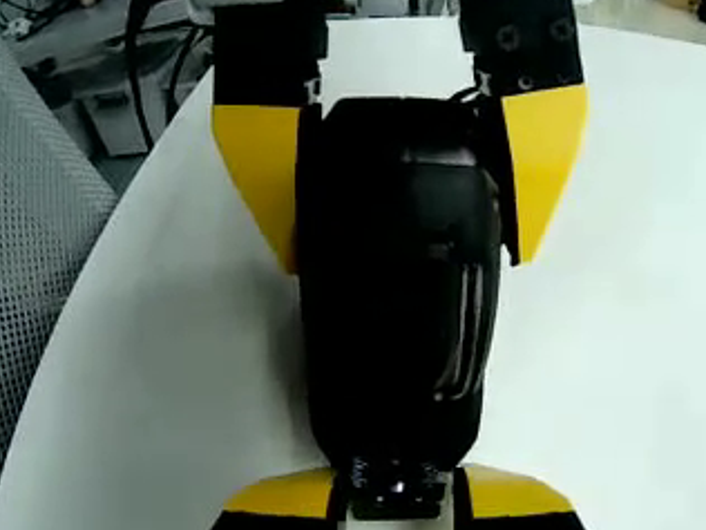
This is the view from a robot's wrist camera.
If I drew a straight line from the small blade hook at [394, 486] to pixel [148, 168], how long would it be in millimeters? Format: JSON Answer: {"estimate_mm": 221}
Camera distance of the small blade hook at [394, 486] in millimeters? Format: JSON Answer: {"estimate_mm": 113}
Is pixel [148, 168] less than 100 mm away from where the picture was taken? Format: JSON Answer: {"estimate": false}
